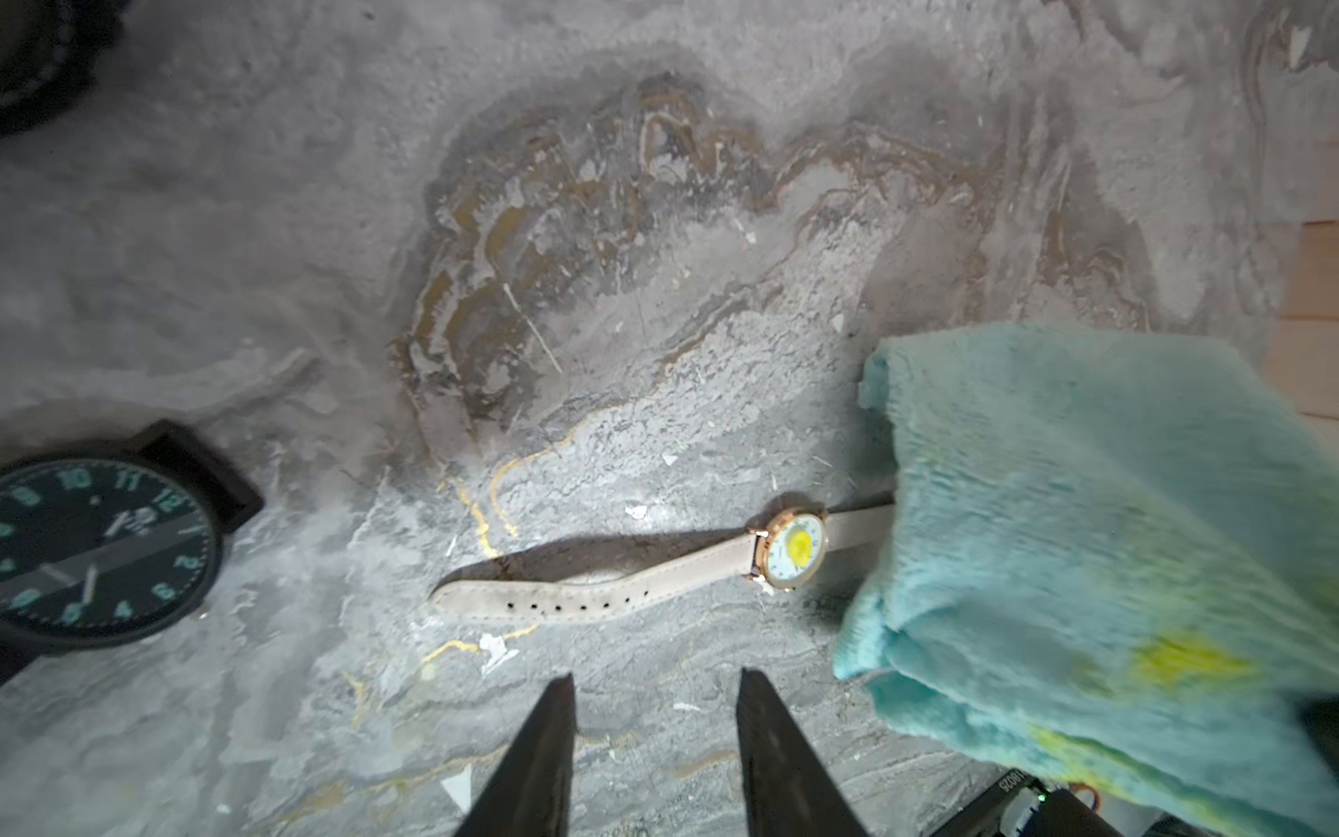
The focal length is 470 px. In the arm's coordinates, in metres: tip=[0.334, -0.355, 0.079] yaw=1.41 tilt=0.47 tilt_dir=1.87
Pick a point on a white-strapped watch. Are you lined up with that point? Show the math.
White-strapped watch: pixel (778, 553)
Where the gripper would land: (579, 551)
Error right in the picture ≈ 0.073 m
Error up in the picture ≈ -0.013 m
Picture right, in the arm's axes = (cos(yaw), sin(yaw)) = (cos(1.41), sin(1.41)) = (0.160, 0.987)
Picture up, in the arm's axes = (-sin(yaw), cos(yaw)) = (-0.987, 0.160)
Move = error right × picture right + error up × picture up = 0.073 × (0.160, 0.987) + (-0.013) × (-0.987, 0.160) = (0.025, 0.070) m
Goal = tip + move = (0.334, -0.355) + (0.025, 0.070) = (0.359, -0.285) m
Length of the move = √(0.025² + 0.070²) = 0.074 m
Lined up (within 0.02 m)? 0.074 ≥ 0.02, so no
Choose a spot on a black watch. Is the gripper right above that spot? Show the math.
Black watch: pixel (118, 515)
Where the gripper would land: (579, 551)
Error right in the picture ≈ -0.097 m
Error up in the picture ≈ 0.033 m
Picture right, in the arm's axes = (cos(yaw), sin(yaw)) = (cos(1.41), sin(1.41)) = (0.160, 0.987)
Picture up, in the arm's axes = (-sin(yaw), cos(yaw)) = (-0.987, 0.160)
Move = error right × picture right + error up × picture up = -0.097 × (0.160, 0.987) + 0.033 × (-0.987, 0.160) = (-0.048, -0.090) m
Goal = tip + move = (0.334, -0.355) + (-0.048, -0.090) = (0.286, -0.445) m
Length of the move = √((-0.048)² + (-0.090)²) = 0.102 m
Lined up (within 0.02 m)? 0.102 ≥ 0.02, so no
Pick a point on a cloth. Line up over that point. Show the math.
Cloth: pixel (1090, 623)
Where the gripper would land: (579, 551)
Error right in the picture ≈ 0.117 m
Error up in the picture ≈ -0.005 m
Picture right, in the arm's axes = (cos(yaw), sin(yaw)) = (cos(1.41), sin(1.41)) = (0.160, 0.987)
Picture up, in the arm's axes = (-sin(yaw), cos(yaw)) = (-0.987, 0.160)
Move = error right × picture right + error up × picture up = 0.117 × (0.160, 0.987) + (-0.005) × (-0.987, 0.160) = (0.024, 0.115) m
Goal = tip + move = (0.334, -0.355) + (0.024, 0.115) = (0.358, -0.240) m
Length of the move = √(0.024² + 0.115²) = 0.117 m
Lined up to begin with (within 0.02 m)? 0.117 ≥ 0.02, so no
